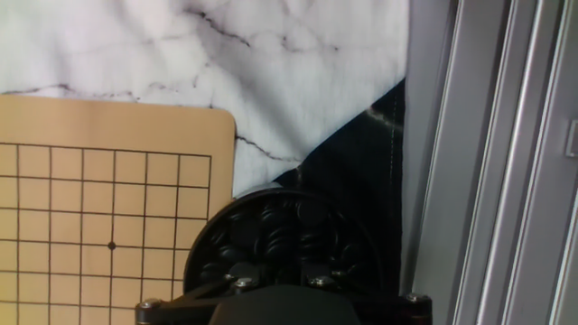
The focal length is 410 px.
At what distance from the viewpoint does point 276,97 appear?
0.295 m

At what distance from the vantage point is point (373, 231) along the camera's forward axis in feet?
0.996

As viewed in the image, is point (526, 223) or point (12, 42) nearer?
point (12, 42)

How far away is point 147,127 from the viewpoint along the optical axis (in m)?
0.294

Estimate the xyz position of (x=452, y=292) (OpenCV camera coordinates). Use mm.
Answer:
(125, 104, 321)

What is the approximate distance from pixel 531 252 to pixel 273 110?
0.749ft

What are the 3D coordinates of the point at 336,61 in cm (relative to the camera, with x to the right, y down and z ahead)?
(3.2, -7.0, 29.5)

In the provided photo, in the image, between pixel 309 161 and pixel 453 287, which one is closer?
pixel 309 161

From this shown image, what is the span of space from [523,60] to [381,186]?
0.141m

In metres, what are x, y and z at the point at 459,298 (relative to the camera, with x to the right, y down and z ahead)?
(0.131, 0.109, 0.321)

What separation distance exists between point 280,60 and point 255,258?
0.139 meters

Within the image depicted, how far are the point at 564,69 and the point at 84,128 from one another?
354mm

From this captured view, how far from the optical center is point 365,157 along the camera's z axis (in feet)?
0.986

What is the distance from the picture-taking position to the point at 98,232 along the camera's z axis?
0.986 feet

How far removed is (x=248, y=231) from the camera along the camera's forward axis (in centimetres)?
26.6

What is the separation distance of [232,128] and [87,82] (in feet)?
0.348

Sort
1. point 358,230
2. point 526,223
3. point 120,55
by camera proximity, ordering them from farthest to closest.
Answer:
point 526,223, point 120,55, point 358,230

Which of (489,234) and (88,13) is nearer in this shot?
(88,13)

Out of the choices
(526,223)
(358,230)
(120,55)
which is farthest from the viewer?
(526,223)

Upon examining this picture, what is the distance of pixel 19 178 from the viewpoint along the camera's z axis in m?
0.294

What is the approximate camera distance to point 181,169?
0.979 ft

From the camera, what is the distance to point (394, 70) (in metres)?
0.297

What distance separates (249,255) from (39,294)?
0.548 feet
